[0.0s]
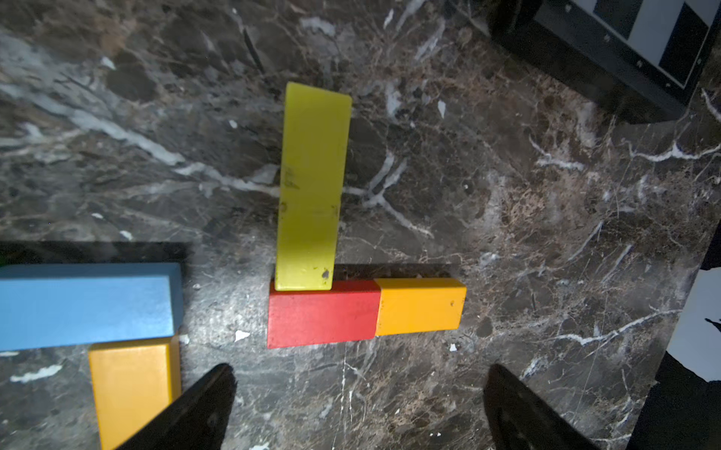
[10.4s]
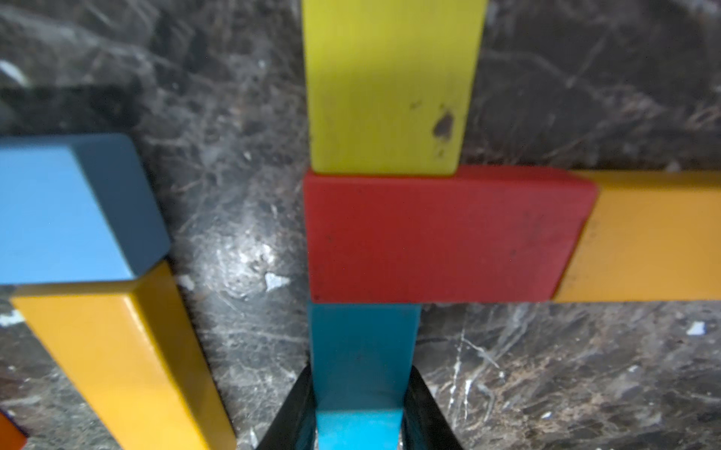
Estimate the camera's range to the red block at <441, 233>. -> 5.6 centimetres
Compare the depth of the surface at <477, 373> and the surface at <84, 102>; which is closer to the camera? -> the surface at <84, 102>
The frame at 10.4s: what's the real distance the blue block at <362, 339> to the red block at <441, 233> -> 3.6 centimetres
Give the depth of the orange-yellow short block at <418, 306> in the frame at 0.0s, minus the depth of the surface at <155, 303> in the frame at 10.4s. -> 8.9 centimetres
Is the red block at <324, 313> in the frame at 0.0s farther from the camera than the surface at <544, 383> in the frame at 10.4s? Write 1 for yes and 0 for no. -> 1
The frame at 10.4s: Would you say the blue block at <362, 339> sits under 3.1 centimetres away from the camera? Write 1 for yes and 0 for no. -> 0
